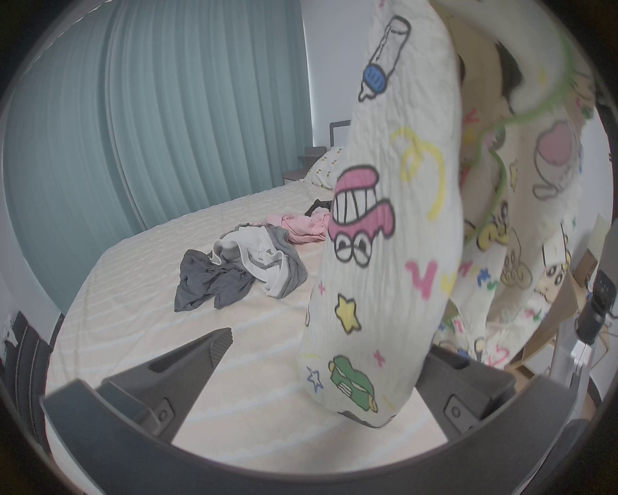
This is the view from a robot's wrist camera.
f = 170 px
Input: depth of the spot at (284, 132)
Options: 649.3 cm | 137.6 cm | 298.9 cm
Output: 137.6 cm
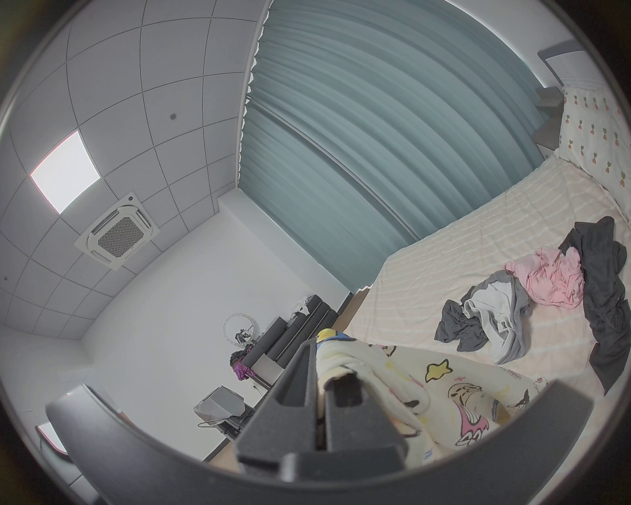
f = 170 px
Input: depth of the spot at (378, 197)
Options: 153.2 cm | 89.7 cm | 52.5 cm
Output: 153.2 cm
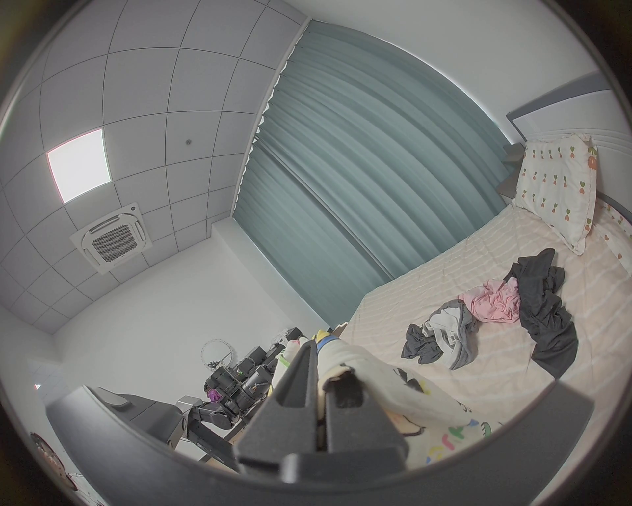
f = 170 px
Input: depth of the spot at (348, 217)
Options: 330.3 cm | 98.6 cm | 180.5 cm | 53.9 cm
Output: 180.5 cm
